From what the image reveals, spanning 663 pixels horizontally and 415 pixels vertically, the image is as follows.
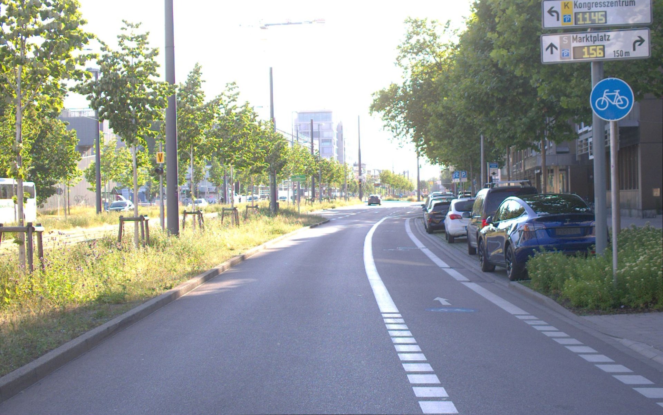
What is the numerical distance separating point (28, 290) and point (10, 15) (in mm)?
4109

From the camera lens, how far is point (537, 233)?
71.8ft

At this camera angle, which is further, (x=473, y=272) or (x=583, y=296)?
(x=473, y=272)

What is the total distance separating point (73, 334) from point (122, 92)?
1523 centimetres

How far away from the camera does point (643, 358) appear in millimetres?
11422

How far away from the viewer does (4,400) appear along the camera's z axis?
851 cm

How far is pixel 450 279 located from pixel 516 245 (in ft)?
4.82

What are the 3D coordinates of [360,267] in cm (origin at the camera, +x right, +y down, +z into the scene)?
(71, 145, 2700)

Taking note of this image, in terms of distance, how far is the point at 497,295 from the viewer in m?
19.3

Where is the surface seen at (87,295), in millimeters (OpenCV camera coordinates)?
(-3307, 1249, 16201)

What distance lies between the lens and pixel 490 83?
3854cm

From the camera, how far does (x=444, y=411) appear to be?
27.2 feet

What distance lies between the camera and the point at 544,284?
63.9 ft

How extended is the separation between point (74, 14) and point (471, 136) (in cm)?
4234

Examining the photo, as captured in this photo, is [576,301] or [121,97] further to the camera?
[121,97]

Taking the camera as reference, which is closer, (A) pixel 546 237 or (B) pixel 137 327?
(B) pixel 137 327

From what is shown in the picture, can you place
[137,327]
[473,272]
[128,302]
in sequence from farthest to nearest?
[473,272] → [128,302] → [137,327]

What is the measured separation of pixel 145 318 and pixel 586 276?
719cm

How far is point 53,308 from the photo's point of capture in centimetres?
1492

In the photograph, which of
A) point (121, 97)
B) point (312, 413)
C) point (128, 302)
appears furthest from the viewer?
point (121, 97)

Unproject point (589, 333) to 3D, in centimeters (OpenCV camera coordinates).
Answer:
(299, 148, 1357)

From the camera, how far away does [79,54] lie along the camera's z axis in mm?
17564

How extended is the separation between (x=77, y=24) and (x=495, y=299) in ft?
24.9
